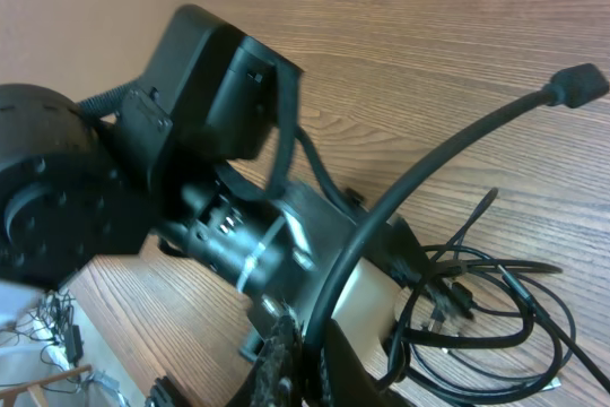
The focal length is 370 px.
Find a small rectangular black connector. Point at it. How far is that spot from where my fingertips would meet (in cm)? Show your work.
Where the fingertips would meet: pixel (315, 336), depth ≈ 9.5 cm
Small rectangular black connector: pixel (72, 334), depth ≈ 235.4 cm
Forward = object depth - fingertip depth = 235.4 - 9.5 = 225.9 cm
Right of the fingertips ≈ -157.9 cm
Down from the fingertips ≈ 82.4 cm
Distance = sqrt(forward^2 + right^2 + down^2) = sqrt(225.9^2 + (-157.9)^2 + 82.4^2) = 287.7 cm
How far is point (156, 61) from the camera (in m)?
0.175
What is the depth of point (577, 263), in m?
0.340
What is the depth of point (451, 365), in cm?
38.0
